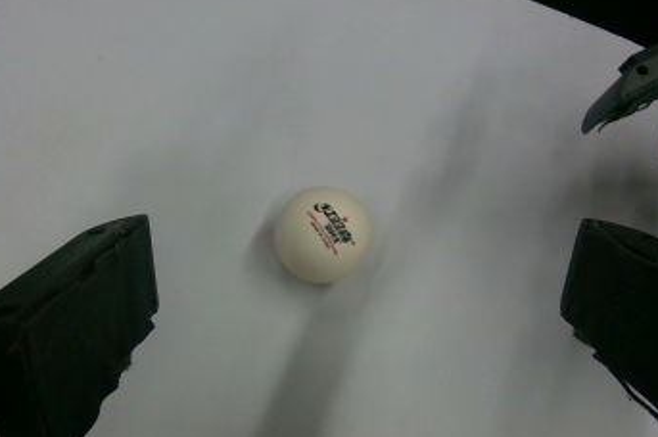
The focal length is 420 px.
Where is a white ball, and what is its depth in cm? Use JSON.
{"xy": [325, 223], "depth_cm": 15.5}
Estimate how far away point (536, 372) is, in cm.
18.4
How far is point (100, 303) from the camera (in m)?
0.070
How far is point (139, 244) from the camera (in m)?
0.080
